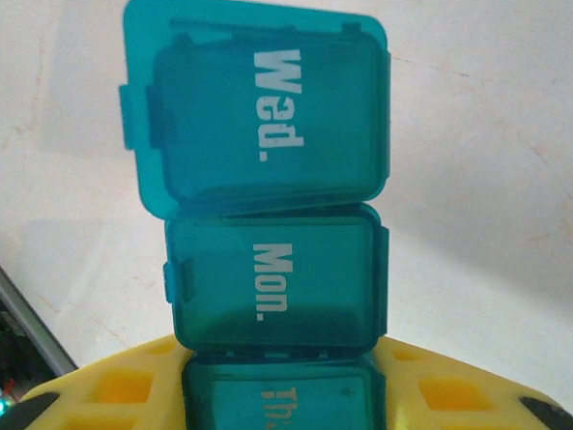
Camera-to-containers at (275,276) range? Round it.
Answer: approx. 3 in
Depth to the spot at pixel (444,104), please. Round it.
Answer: approx. 6 in
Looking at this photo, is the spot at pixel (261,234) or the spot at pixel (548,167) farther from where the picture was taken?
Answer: the spot at pixel (548,167)
